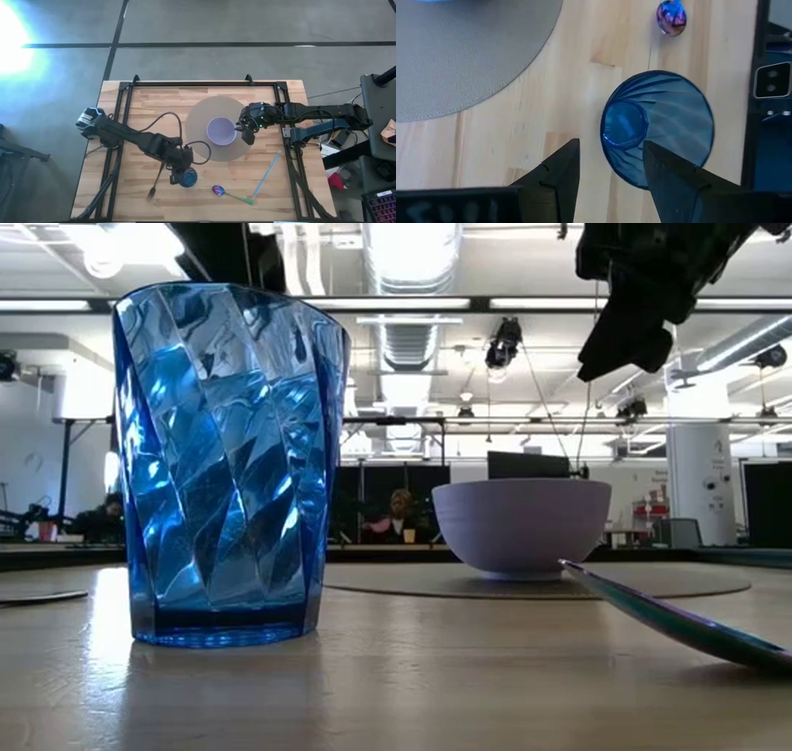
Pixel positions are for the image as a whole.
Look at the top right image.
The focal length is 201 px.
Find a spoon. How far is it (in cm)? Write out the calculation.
Location: (671, 15)
Edge pixels: (656, 18), (686, 18)
Span in pixels = 686 - 656 = 30 px
Physical span ≈ 3.8 cm
Distance from the camera = focal length × physical span / span in pixels = 201 × 3.8 / 30 = 25.5 cm
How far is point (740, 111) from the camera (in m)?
0.282
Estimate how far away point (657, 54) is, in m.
0.266
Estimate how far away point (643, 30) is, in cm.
26.4
